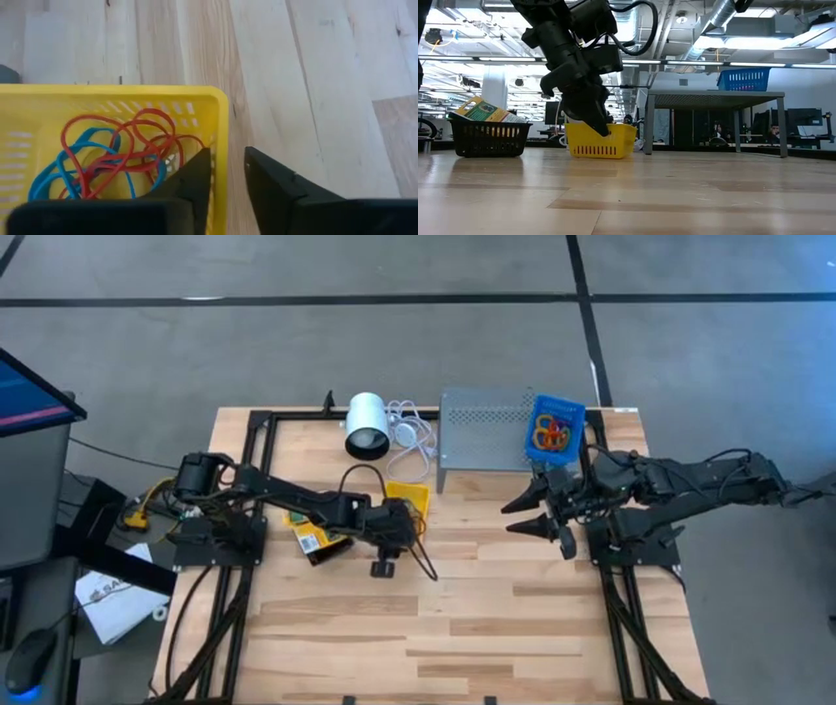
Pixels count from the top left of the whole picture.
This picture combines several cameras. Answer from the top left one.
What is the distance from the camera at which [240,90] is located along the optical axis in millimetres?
156

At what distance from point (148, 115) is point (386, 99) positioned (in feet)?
0.542

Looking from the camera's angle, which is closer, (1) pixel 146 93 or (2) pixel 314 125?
(1) pixel 146 93

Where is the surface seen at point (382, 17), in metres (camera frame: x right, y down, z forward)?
(0.132, -0.079, 0.161)

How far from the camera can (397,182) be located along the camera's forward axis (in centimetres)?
13.8

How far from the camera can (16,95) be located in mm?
109

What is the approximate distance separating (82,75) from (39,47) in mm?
48

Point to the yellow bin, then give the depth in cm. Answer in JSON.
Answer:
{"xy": [221, 131], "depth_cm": 9.7}

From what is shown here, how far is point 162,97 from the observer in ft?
0.349

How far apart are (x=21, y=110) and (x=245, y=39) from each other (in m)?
0.160

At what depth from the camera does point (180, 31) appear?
16.9cm

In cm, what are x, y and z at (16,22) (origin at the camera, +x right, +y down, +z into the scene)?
(-16.7, -8.3, 18.0)

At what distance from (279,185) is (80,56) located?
0.588ft

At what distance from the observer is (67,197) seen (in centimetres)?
14.3

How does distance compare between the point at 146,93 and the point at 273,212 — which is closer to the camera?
the point at 273,212

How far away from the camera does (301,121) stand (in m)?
0.149

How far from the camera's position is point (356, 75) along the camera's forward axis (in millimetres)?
153

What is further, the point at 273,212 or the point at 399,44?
the point at 399,44
